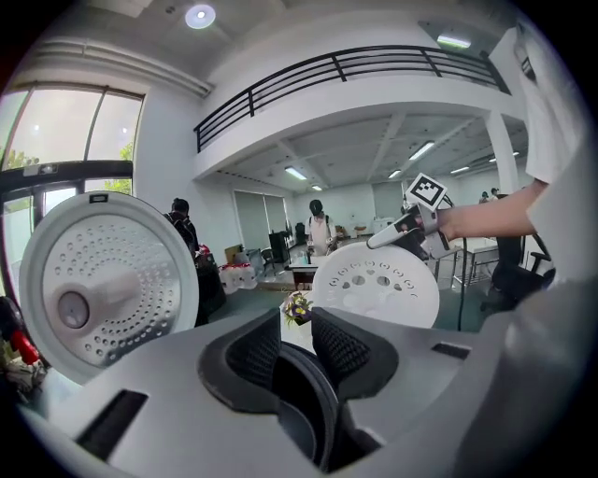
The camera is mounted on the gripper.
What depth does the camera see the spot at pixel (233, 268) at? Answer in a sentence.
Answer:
In camera coordinates, the spot at pixel (233, 268) has a depth of 2.5 m.
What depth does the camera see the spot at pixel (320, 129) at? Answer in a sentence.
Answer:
In camera coordinates, the spot at pixel (320, 129) has a depth of 2.0 m.
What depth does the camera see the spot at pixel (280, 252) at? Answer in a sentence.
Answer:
In camera coordinates, the spot at pixel (280, 252) has a depth of 4.4 m.
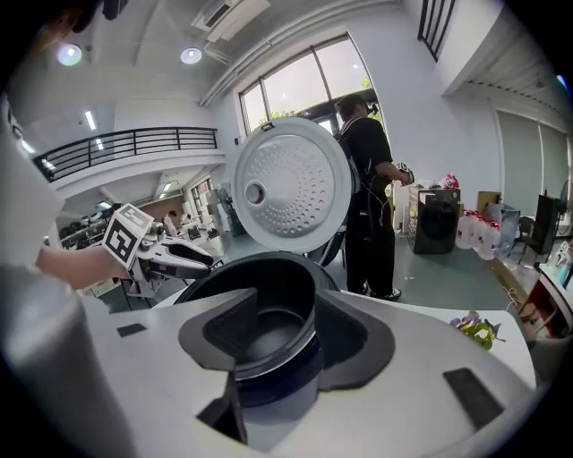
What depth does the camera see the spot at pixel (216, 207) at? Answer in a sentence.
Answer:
In camera coordinates, the spot at pixel (216, 207) has a depth of 4.5 m.
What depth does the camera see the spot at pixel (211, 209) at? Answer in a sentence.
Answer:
In camera coordinates, the spot at pixel (211, 209) has a depth of 4.5 m.
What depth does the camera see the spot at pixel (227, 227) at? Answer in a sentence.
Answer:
In camera coordinates, the spot at pixel (227, 227) has a depth of 4.4 m.
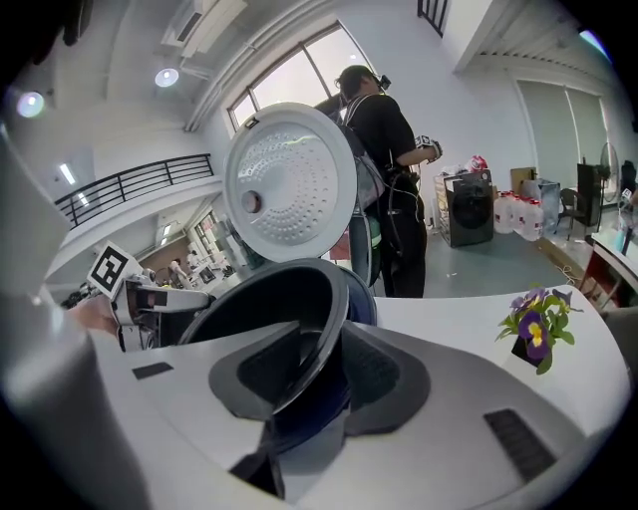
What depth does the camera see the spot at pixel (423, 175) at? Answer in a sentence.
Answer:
In camera coordinates, the spot at pixel (423, 175) has a depth of 1.9 m.
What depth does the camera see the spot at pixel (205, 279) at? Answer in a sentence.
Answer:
In camera coordinates, the spot at pixel (205, 279) has a depth of 4.9 m.
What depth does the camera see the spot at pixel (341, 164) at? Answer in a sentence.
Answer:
In camera coordinates, the spot at pixel (341, 164) has a depth of 0.2 m.
